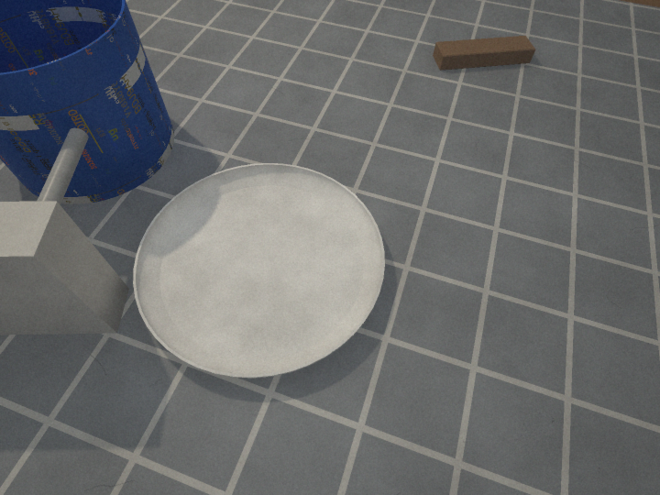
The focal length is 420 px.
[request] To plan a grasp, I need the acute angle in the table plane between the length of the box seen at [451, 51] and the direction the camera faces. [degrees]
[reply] 80
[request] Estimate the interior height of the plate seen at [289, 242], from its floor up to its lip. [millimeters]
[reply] 10
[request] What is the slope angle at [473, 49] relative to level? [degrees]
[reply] 2
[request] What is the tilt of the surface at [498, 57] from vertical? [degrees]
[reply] 1
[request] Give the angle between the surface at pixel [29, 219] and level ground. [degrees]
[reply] 0
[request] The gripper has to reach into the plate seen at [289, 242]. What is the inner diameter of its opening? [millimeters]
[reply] 151
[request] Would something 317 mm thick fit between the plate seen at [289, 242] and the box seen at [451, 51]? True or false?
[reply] False
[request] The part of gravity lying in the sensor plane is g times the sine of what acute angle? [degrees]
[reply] 33
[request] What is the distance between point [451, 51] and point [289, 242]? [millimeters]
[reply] 244
